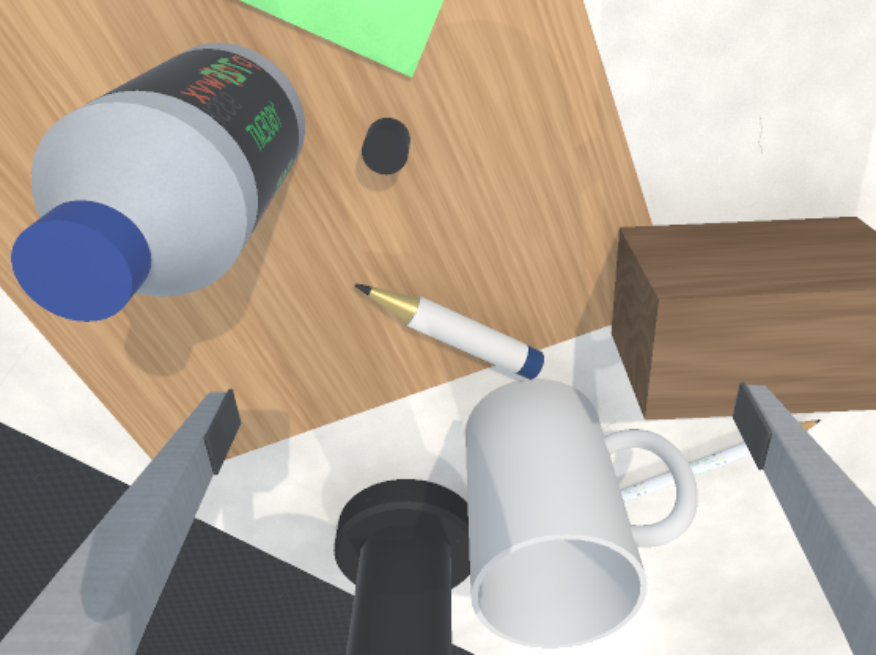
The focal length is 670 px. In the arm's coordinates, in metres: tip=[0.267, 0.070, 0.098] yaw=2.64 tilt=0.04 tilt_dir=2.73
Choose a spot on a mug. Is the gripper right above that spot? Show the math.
Mug: pixel (555, 495)
Where the gripper would land: (463, 131)
Offset right in the image ~ 0.036 m
Offset up in the image ~ -0.142 m
Image right, in the arm's axes = (cos(yaw), sin(yaw)) = (cos(2.64), sin(2.64)) = (-0.877, 0.481)
Image up, in the arm's axes = (-sin(yaw), cos(yaw)) = (-0.481, -0.877)
Move = offset right * image right + offset up * image up = 0.036 * (-0.877, 0.481) + (-0.142) * (-0.481, -0.877) = (0.037, 0.142) m
Target = tip + move = (0.267, 0.070) + (0.037, 0.142) = (0.304, 0.212) m
Distance to move = sqrt(0.037**2 + 0.142**2) = 0.147 m
Lined up (within 0.02 m)? 0.147 >= 0.02, so no
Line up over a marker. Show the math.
Marker: pixel (460, 332)
Where the gripper would land: (463, 131)
Offset right in the image ~ -0.005 m
Offset up in the image ~ -0.100 m
Image right, in the arm's axes = (cos(yaw), sin(yaw)) = (cos(2.64), sin(2.64)) = (-0.877, 0.481)
Image up, in the arm's axes = (-sin(yaw), cos(yaw)) = (-0.481, -0.877)
Move = offset right * image right + offset up * image up = -0.005 * (-0.877, 0.481) + (-0.100) * (-0.481, -0.877) = (0.052, 0.085) m
Target = tip + move = (0.267, 0.070) + (0.052, 0.085) = (0.319, 0.155) m
Distance to move = sqrt(0.052**2 + 0.085**2) = 0.100 m
Lined up before moving (within 0.02 m)? 0.100 >= 0.02, so no
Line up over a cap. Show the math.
Cap: pixel (386, 146)
Where the gripper would land: (463, 131)
Offset right in the image ~ -0.034 m
Offset up in the image ~ 0.000 m
Image right, in the arm's axes = (cos(yaw), sin(yaw)) = (cos(2.64), sin(2.64)) = (-0.877, 0.481)
Image up, in the arm's axes = (-sin(yaw), cos(yaw)) = (-0.481, -0.877)
Move = offset right * image right + offset up * image up = -0.034 * (-0.877, 0.481) + 0.000 * (-0.481, -0.877) = (0.030, -0.016) m
Target = tip + move = (0.267, 0.070) + (0.030, -0.016) = (0.297, 0.054) m
Distance to move = sqrt(0.030**2 + (-0.016)**2) = 0.034 m
Lined up before moving (within 0.02 m)? 0.034 >= 0.02, so no
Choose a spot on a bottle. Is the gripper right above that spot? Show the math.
Bottle: pixel (158, 181)
Where the gripper would land: (463, 131)
Offset right in the image ~ -0.089 m
Offset up in the image ~ 0.023 m (measured parallel to the ground, though from here the point appears below the landing spot)
Image right, in the arm's axes = (cos(yaw), sin(yaw)) = (cos(2.64), sin(2.64)) = (-0.877, 0.481)
Image up, in the arm's axes = (-sin(yaw), cos(yaw)) = (-0.481, -0.877)
Move = offset right * image right + offset up * image up = -0.089 * (-0.877, 0.481) + 0.023 * (-0.481, -0.877) = (0.067, -0.063) m
Target = tip + move = (0.267, 0.070) + (0.067, -0.063) = (0.334, 0.007) m
Distance to move = sqrt(0.067**2 + (-0.063)**2) = 0.092 m
Lined up (within 0.02 m)? 0.092 >= 0.02, so no
